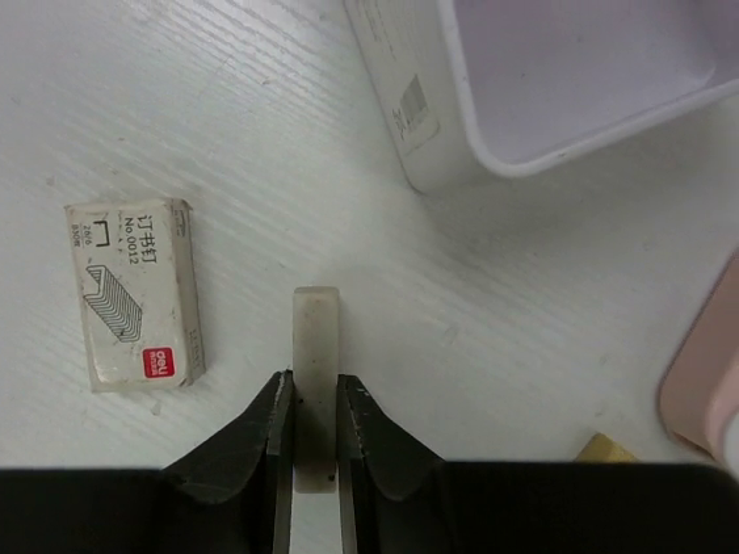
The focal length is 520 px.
Can u tell how long the small white staple box at <133, 261> is
[centimeters] Use a full sentence.
=> The overall length of the small white staple box at <133, 261> works out to 5.2 cm.
Give me the range from the camera to the translucent two-part container at <509, 85>. [centimeters] Use a full sentence.
=> The camera is separated from the translucent two-part container at <509, 85> by 14.4 cm.
I'd like to know the width of the small white staple box at <133, 261>. [centimeters] Use a full sentence.
=> Measured across, the small white staple box at <133, 261> comes to 3.2 cm.
Work out how far the translucent two-part container at <509, 85> is from the narrow off-white eraser at <314, 302>. [centimeters] Use a full sentence.
=> The actual distance between the translucent two-part container at <509, 85> and the narrow off-white eraser at <314, 302> is close to 8.3 cm.
